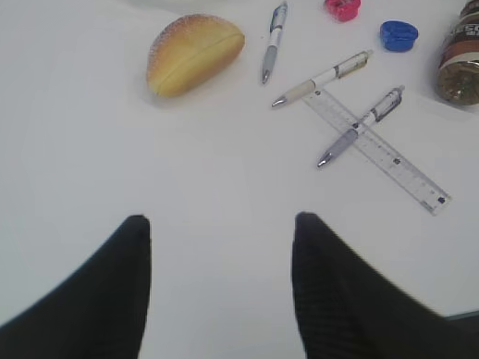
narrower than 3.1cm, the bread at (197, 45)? Nope.
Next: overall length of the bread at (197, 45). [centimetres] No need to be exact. 10cm.
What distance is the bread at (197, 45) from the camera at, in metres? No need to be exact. 0.44m.
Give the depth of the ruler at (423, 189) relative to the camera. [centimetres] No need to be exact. 41cm.
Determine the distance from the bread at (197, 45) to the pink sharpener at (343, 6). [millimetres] 220mm.
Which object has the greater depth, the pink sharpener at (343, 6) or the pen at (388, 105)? The pink sharpener.
